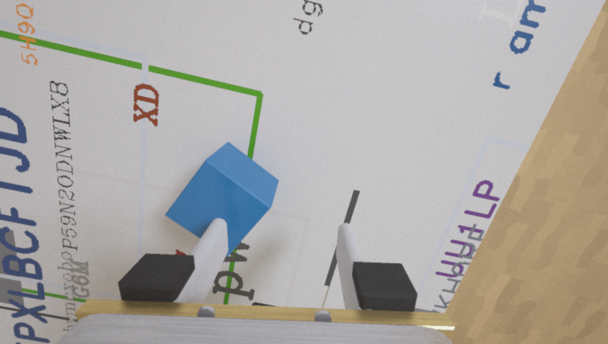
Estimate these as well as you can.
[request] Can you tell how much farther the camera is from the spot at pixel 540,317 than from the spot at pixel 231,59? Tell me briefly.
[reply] by 1.129 metres
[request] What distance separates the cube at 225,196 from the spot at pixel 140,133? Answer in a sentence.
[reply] The distance is about 0.081 metres.
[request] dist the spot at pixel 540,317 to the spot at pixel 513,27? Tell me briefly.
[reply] roughly 1.704 metres
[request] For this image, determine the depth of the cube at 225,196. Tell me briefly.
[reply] Estimated at 0.143 metres.
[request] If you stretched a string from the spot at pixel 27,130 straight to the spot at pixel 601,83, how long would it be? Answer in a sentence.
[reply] My estimate is 1.467 metres.
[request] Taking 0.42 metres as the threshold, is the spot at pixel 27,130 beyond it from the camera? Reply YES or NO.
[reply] NO.
